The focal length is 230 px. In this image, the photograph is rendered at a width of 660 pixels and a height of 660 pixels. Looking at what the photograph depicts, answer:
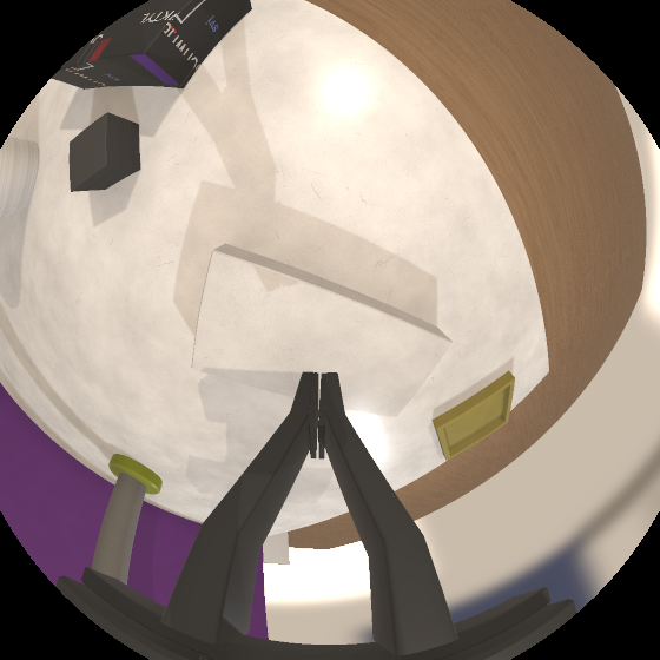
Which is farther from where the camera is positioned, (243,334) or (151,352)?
(151,352)

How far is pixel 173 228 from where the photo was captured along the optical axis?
103mm

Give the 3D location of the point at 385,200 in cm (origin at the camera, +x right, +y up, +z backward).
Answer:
(3.1, 7.1, -11.3)

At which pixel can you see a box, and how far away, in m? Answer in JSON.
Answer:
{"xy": [310, 332], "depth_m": 0.121}

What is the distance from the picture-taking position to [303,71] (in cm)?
6.9

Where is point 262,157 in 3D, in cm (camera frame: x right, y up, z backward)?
(-3.5, 8.8, -9.4)

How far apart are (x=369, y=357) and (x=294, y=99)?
152mm

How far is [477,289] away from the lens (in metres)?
0.147

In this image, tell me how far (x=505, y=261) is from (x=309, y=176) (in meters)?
0.151

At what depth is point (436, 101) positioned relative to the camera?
0.082 metres

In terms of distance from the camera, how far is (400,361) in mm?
138

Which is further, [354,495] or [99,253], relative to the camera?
[99,253]

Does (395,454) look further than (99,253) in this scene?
Yes

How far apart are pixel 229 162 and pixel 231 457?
0.255m

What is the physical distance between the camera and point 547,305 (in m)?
1.102

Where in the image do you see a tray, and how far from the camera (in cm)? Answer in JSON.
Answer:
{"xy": [477, 418], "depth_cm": 22.9}

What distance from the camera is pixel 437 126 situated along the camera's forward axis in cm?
9.1

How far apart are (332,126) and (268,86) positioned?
44 mm

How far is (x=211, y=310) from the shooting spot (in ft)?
0.352
